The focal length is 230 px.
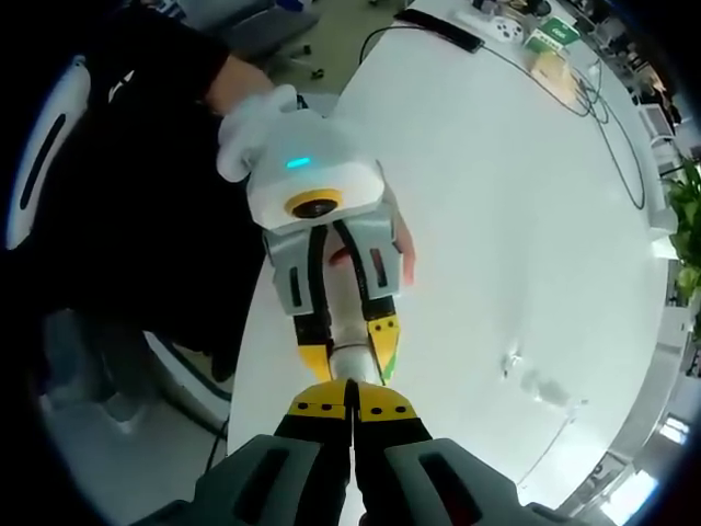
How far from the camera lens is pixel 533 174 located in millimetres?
232

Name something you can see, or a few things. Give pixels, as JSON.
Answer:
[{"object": "dark cable", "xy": [588, 102]}]

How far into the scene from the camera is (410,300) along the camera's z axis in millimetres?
231

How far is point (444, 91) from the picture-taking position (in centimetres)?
22.8

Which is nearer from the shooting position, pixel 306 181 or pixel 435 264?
pixel 306 181

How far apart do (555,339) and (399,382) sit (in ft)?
0.779

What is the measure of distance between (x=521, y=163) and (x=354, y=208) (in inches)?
10.22

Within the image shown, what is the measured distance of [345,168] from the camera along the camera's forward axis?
3.60 inches

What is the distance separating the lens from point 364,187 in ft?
0.354

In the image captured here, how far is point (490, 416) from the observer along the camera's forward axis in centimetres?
23.5

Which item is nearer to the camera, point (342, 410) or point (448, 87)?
point (342, 410)

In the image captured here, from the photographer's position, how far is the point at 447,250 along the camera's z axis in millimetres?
231

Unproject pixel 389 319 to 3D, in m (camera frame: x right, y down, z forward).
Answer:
(0.019, 0.032, 0.152)

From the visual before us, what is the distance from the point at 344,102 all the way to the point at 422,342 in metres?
0.290

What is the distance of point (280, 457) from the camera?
48 millimetres

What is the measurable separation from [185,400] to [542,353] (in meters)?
1.290

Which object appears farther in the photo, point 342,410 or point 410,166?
point 410,166

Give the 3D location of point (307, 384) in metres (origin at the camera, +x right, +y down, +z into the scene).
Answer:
(-0.058, 0.123, 0.228)
